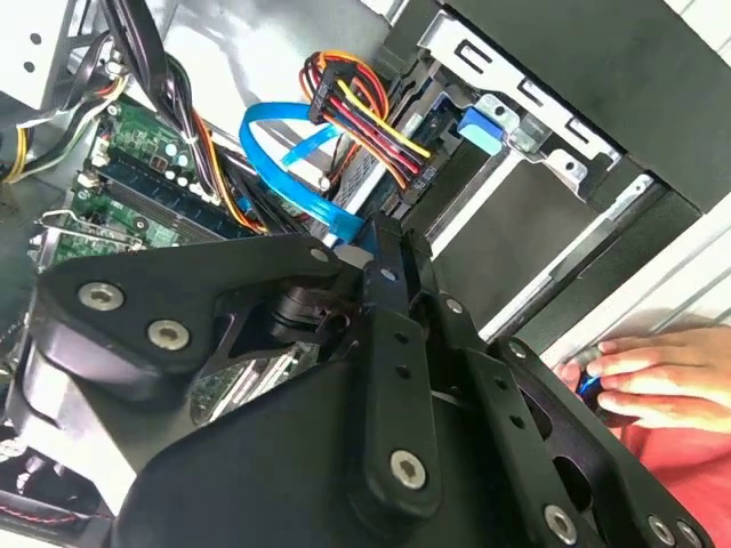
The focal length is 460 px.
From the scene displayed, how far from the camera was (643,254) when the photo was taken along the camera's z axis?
6.82 inches

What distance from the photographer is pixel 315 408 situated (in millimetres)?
74

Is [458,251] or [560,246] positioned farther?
[458,251]

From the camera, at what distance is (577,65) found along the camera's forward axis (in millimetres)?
138

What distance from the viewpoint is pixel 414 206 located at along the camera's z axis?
0.612ft

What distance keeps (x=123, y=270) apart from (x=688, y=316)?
0.477 meters

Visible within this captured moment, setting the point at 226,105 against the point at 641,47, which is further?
the point at 226,105

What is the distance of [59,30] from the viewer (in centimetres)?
14.5

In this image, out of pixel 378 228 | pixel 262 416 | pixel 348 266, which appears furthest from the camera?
pixel 378 228

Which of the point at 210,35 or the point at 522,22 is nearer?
the point at 522,22

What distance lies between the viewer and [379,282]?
11.5cm

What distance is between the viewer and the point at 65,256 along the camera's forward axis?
36.2 cm

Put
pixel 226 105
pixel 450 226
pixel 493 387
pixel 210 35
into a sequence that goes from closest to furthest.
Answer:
pixel 493 387 < pixel 450 226 < pixel 210 35 < pixel 226 105

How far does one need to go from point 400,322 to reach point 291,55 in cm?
25.9

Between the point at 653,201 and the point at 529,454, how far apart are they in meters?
0.131

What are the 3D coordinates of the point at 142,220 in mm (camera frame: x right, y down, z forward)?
(-168, -39, 343)

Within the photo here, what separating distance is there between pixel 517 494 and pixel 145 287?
0.221 ft

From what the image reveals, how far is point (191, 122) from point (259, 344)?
185 millimetres

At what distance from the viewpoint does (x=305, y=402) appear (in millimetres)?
74

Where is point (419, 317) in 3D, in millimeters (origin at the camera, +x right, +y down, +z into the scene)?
(16, 13, 129)

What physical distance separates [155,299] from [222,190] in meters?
0.212

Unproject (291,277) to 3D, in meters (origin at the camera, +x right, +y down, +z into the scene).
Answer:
(-0.016, 0.001, 0.100)

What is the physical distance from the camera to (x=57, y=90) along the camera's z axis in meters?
0.231
